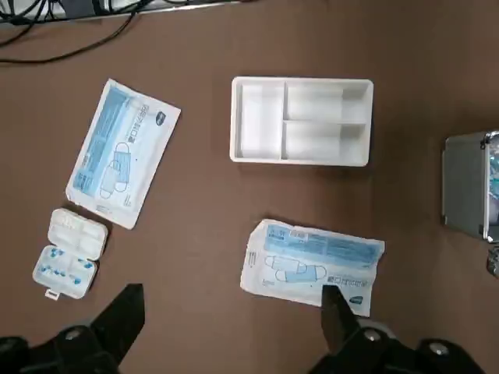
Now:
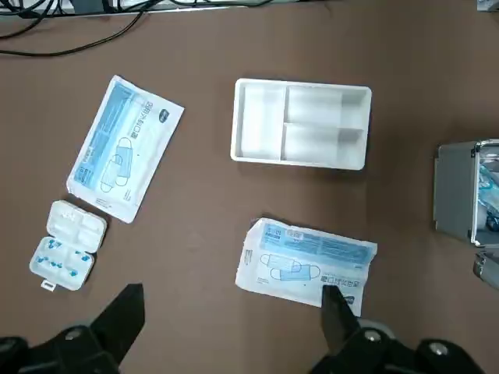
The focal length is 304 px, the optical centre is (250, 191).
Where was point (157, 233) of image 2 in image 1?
[158, 238]
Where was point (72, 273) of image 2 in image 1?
[76, 281]
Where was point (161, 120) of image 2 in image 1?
[158, 123]
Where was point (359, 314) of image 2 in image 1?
[367, 314]
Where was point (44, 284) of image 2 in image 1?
[47, 294]
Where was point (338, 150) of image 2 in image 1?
[341, 147]
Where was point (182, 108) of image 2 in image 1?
[178, 110]
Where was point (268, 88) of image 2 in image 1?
[266, 85]
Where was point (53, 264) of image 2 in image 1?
[56, 273]
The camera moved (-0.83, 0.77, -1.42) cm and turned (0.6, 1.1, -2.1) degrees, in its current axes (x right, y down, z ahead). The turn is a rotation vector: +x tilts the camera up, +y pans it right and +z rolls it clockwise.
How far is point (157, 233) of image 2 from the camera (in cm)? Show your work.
Match in image 1: (158, 238)
Lens distortion: small
Without the rotation = (158, 238) rotated by (-0.6, -1.1, 2.1) degrees = (150, 238)
Shift in x = 150 - 157 = -7 px, too small to triangulate
Estimated depth: about 58.7 cm
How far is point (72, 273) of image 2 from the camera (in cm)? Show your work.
Match in image 1: (76, 281)
Lens distortion: small
Without the rotation = (76, 281) rotated by (-0.6, -1.1, 2.1) degrees = (64, 279)
Shift in x = 64 - 72 = -8 px, too small to triangulate
Estimated depth: about 58.8 cm
